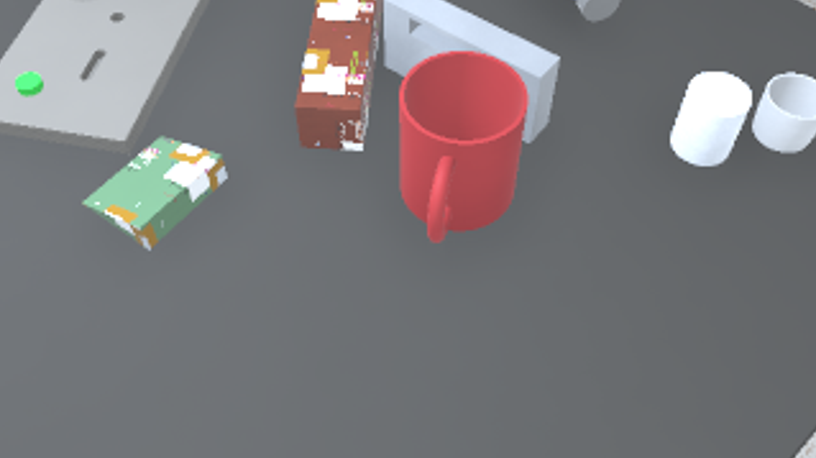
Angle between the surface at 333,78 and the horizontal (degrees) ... 0
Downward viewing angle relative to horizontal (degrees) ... 55
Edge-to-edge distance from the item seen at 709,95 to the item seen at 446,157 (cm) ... 11.9
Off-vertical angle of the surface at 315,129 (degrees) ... 0
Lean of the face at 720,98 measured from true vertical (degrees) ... 90
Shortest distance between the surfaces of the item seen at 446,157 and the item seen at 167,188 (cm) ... 12.1
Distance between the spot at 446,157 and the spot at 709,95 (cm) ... 19.5
